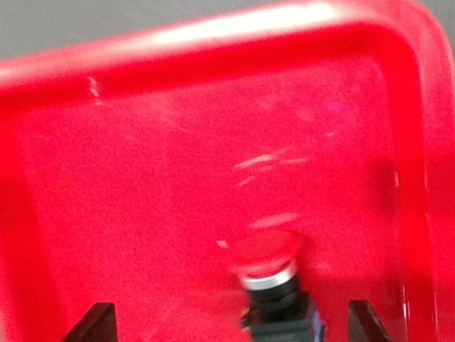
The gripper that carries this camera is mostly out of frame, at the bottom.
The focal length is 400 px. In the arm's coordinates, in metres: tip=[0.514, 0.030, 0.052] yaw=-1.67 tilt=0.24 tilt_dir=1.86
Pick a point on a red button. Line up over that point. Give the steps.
Red button: at (276, 301)
Going straight down, the gripper lands at: (253, 289)
Offset right in the image ≈ 0.012 m
Offset up in the image ≈ -0.006 m
Image right, in the arm's axes = (cos(yaw), sin(yaw)) = (cos(-1.67), sin(-1.67)) = (-0.099, -0.995)
Image up, in the arm's axes = (-sin(yaw), cos(yaw)) = (0.995, -0.099)
Move = offset right × image right + offset up × image up = 0.012 × (-0.099, -0.995) + (-0.006) × (0.995, -0.099) = (-0.007, -0.011) m
Goal = tip + move = (0.514, 0.030) + (-0.007, -0.011) = (0.507, 0.019) m
Distance to move = √((-0.007)² + (-0.011)²) = 0.013 m
Lined up to begin with (within 0.02 m)? 0.013 < 0.02, so yes
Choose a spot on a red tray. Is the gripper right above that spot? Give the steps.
Red tray: at (133, 163)
Going straight down, the gripper lands at: (253, 289)
Offset right in the image ≈ -0.075 m
Offset up in the image ≈ 0.060 m
Image right, in the arm's axes = (cos(yaw), sin(yaw)) = (cos(-1.67), sin(-1.67)) = (-0.099, -0.995)
Image up, in the arm's axes = (-sin(yaw), cos(yaw)) = (0.995, -0.099)
Move = offset right × image right + offset up × image up = -0.075 × (-0.099, -0.995) + 0.060 × (0.995, -0.099) = (0.067, 0.069) m
Goal = tip + move = (0.514, 0.030) + (0.067, 0.069) = (0.581, 0.099) m
Distance to move = √(0.067² + 0.069²) = 0.096 m
Lined up (within 0.02 m)? 0.096 ≥ 0.02, so no
